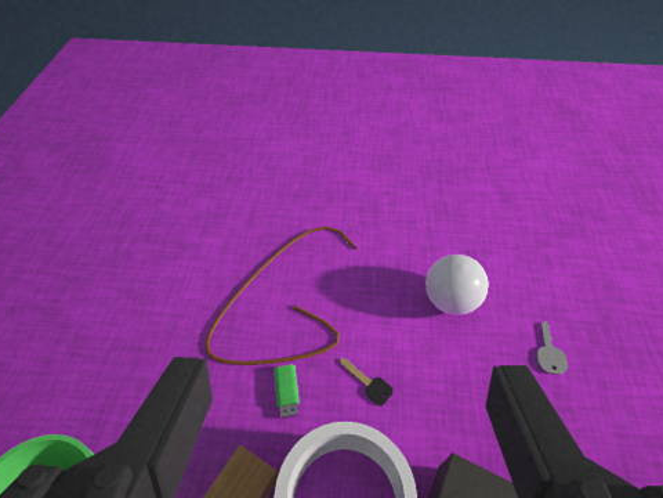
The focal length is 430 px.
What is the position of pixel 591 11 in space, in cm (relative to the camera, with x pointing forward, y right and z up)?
(210.7, 127.1, 115.9)

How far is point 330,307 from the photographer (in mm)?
417

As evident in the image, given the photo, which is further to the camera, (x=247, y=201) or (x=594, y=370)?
(x=247, y=201)

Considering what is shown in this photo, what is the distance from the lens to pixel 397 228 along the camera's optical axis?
47.5 centimetres

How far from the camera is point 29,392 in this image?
0.371 meters

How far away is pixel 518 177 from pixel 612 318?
0.194 metres

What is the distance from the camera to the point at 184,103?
24.22 inches

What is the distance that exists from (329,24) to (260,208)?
1.855 metres

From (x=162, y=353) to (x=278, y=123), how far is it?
0.336 metres

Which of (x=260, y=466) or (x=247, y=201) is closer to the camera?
(x=260, y=466)

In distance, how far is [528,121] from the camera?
58.5 cm

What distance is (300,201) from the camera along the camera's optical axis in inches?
19.70

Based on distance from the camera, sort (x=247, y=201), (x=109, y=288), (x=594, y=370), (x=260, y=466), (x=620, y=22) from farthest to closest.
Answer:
(x=620, y=22)
(x=247, y=201)
(x=109, y=288)
(x=594, y=370)
(x=260, y=466)

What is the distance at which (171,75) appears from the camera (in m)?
0.657

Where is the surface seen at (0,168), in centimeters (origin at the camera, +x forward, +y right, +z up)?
(53.8, -40.6, 9.9)

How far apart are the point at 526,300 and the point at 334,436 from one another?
233 mm

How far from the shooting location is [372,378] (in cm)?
37.5
